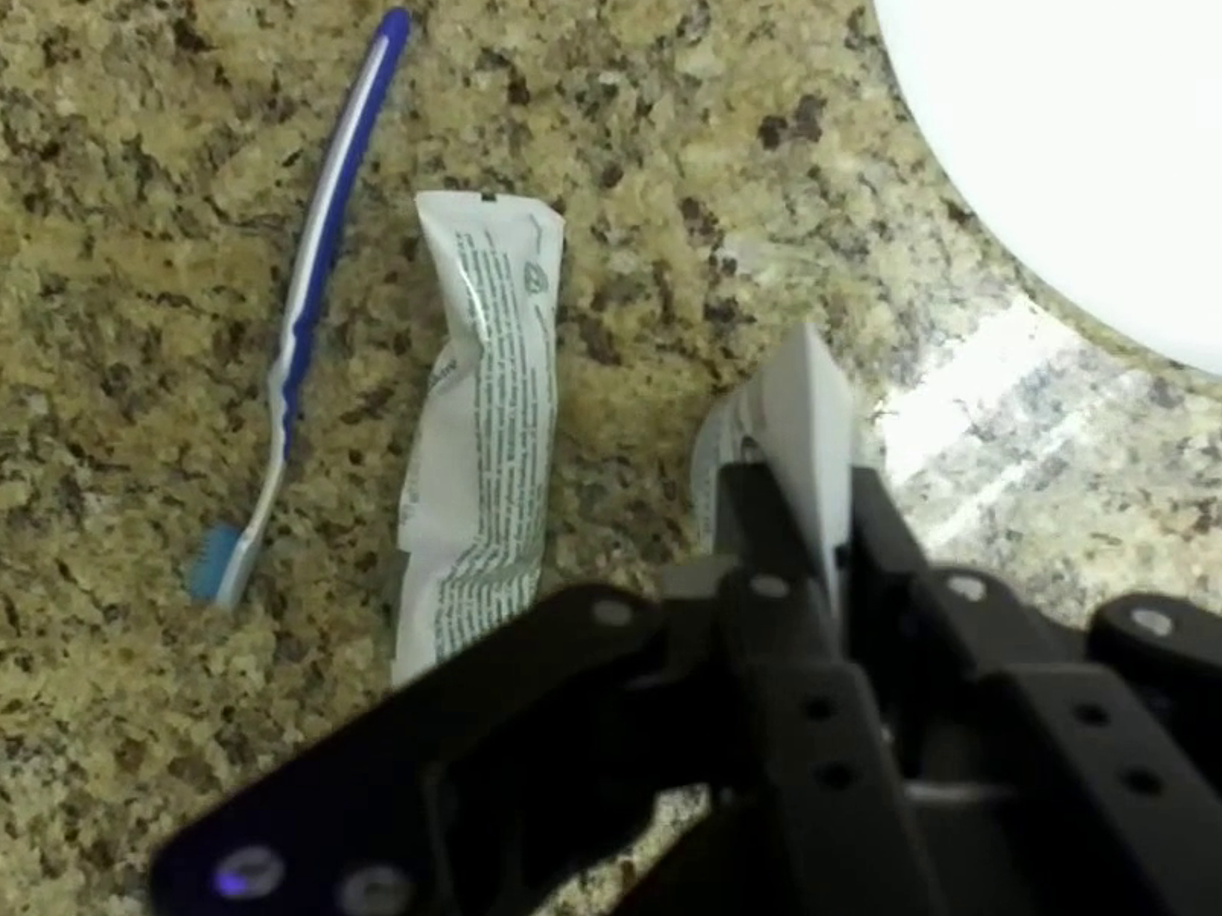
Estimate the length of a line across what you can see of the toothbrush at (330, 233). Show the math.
Actual size ≈ 18.5 cm
Edges: (211, 603), (404, 9)
Apparent size = √((404 - 211)² + (603 - 9)²) = 625 px
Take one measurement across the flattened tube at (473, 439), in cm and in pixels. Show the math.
Actual size ≈ 4.1 cm
Edges: (415, 437), (553, 444)
Apparent size = √((553 - 415)² + (444 - 437)²) = 138 px
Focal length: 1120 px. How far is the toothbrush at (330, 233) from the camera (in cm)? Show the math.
Depth = focal length · actual size / apparent size = 1120 · 18.5 / 625 = 33.2 cm
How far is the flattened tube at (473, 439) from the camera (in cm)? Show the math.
Depth = focal length · actual size / apparent size = 1120 · 4.1 / 138 = 33.3 cm
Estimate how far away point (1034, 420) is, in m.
0.32
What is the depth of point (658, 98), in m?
0.32
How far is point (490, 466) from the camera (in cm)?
30.7
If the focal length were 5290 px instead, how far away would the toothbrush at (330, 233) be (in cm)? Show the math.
Depth = focal length · actual size / apparent size = 5290 · 18.5 / 625 = 156.6 cm
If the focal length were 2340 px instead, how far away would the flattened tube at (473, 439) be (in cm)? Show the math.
Depth = focal length · actual size / apparent size = 2340 · 4.1 / 138 = 69.5 cm
